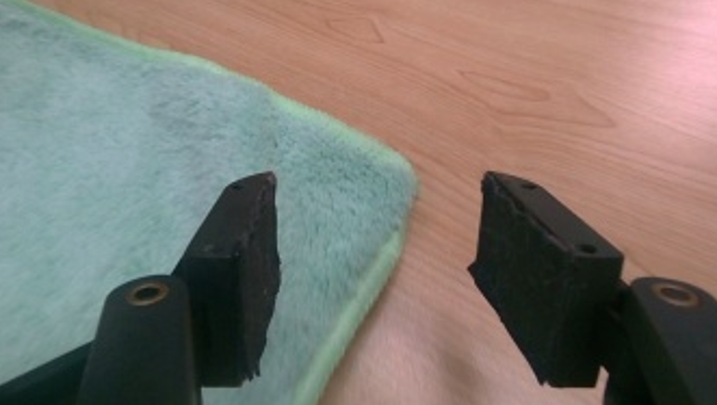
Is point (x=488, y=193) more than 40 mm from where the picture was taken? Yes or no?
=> Yes.
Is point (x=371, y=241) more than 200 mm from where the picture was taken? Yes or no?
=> No.
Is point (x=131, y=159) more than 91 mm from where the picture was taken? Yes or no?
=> Yes.
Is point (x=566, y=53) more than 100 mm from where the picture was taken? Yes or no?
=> Yes.
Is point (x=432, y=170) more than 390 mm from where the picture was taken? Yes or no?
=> No.
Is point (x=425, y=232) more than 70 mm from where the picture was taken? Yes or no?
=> Yes.
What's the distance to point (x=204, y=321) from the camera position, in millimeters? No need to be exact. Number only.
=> 73
